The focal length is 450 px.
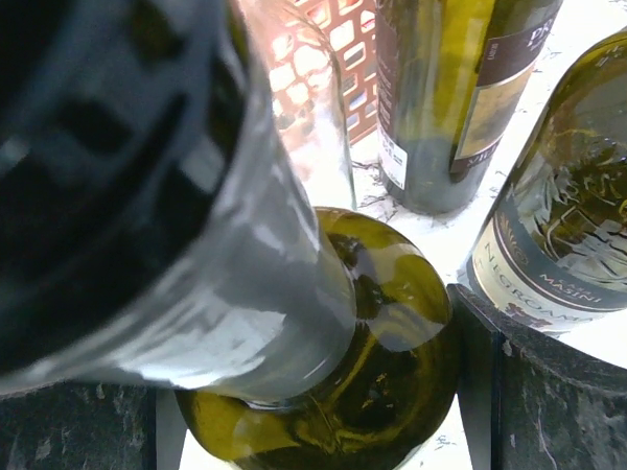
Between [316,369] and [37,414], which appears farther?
[316,369]

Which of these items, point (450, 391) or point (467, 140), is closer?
point (450, 391)

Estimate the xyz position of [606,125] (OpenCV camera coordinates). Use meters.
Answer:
(0.074, -0.028, 0.109)

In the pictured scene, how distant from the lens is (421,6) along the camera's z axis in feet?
0.53

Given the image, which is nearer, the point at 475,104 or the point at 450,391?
the point at 450,391

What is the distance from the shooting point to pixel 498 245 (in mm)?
186

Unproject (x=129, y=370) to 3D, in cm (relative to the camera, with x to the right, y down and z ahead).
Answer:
(-2.1, 1.5, 5.2)

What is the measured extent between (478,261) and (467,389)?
0.540 ft

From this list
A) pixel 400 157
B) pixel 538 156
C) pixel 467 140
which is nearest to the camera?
pixel 538 156

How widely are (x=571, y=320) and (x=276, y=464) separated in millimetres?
146

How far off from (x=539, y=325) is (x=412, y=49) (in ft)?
0.46

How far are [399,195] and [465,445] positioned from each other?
9.66 inches

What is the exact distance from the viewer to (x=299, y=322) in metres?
0.07

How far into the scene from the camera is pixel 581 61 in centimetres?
12.3

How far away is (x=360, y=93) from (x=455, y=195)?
3.63 inches

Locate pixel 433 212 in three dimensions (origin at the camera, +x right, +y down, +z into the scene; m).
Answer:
(0.083, -0.015, 0.307)

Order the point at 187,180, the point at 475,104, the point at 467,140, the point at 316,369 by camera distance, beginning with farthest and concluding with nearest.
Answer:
the point at 467,140, the point at 475,104, the point at 316,369, the point at 187,180

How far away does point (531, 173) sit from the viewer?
0.14 m

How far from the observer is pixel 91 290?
0.04 metres

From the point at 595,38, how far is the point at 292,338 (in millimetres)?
403

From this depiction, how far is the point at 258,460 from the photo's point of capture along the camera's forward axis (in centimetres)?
9.9

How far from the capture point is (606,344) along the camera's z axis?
0.27 metres

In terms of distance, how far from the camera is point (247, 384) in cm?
7.9
